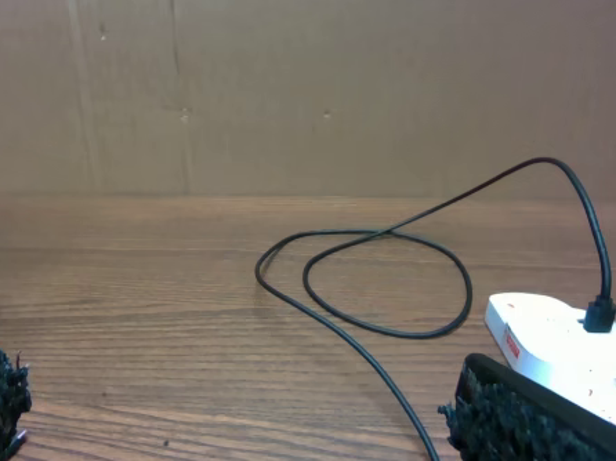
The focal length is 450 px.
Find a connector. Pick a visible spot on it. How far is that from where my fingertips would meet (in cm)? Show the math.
Where the fingertips would meet: at (241, 375), depth ≈ 9.5 cm
Connector: at (602, 308), depth ≈ 29.4 cm
Ahead = object depth − fingertip depth = 29.4 − 9.5 = 19.9 cm
Right of the fingertips ≈ 23.9 cm
Down from the fingertips ≈ 3.0 cm
Distance = √(ahead² + right² + down²) = √(19.9² + 23.9² + 3.0²) = 31.2 cm
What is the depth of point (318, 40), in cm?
54.1
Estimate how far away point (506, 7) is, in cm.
49.8
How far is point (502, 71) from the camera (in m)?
0.526
